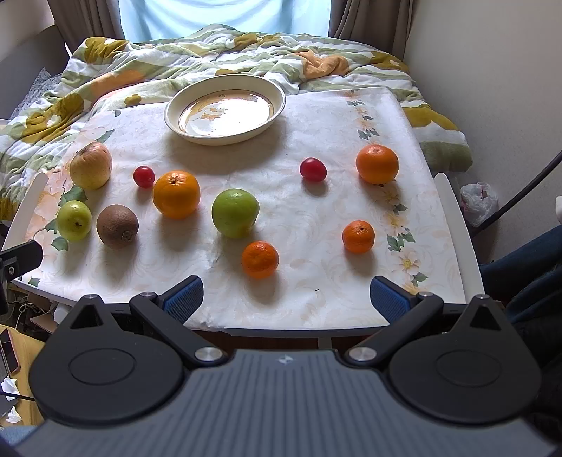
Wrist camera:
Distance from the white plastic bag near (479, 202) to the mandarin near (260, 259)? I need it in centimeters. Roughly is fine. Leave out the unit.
77
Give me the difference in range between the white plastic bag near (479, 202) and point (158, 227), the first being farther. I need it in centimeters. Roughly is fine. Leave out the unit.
37
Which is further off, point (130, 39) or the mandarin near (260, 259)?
point (130, 39)
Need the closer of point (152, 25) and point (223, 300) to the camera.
point (223, 300)
